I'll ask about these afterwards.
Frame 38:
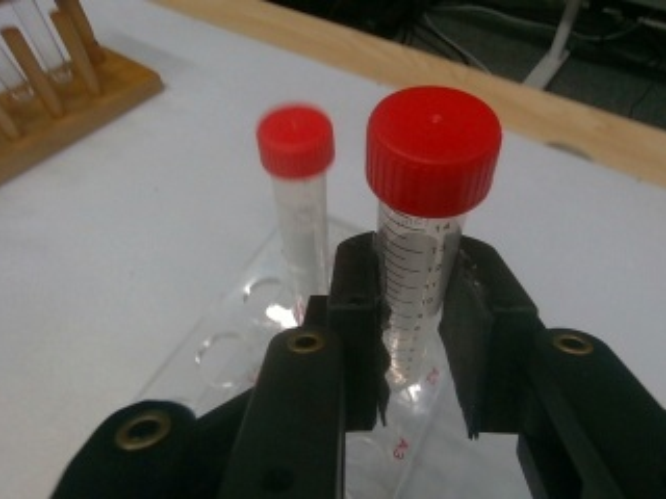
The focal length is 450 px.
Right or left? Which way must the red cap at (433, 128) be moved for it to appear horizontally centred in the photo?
Left.

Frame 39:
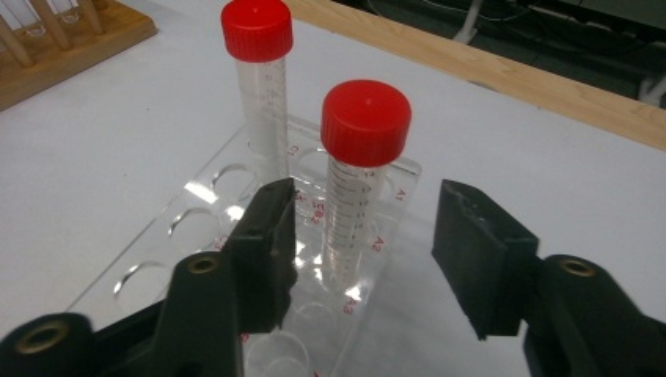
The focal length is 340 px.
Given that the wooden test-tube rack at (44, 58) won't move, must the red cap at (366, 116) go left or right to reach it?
Left.

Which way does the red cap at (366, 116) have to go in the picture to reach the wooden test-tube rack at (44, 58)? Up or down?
Up.

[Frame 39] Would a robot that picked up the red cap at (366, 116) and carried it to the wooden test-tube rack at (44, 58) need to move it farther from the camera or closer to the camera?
Farther.

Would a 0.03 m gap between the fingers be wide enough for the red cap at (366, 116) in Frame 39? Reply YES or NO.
YES.

